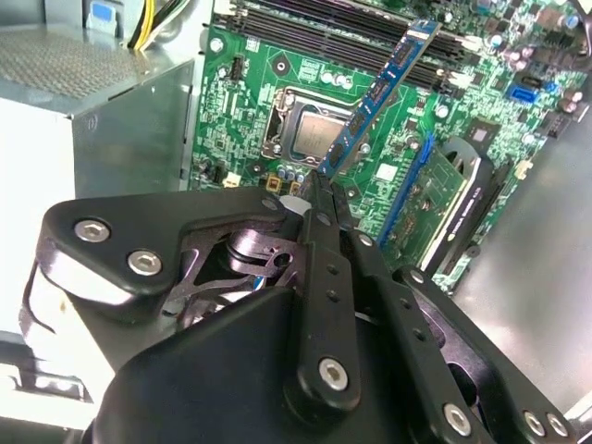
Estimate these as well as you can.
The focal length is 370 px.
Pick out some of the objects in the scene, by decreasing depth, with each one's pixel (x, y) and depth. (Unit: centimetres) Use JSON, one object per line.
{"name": "green expansion card", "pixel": [282, 79], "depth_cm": 24.4}
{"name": "metal power supply", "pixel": [82, 114], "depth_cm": 12.5}

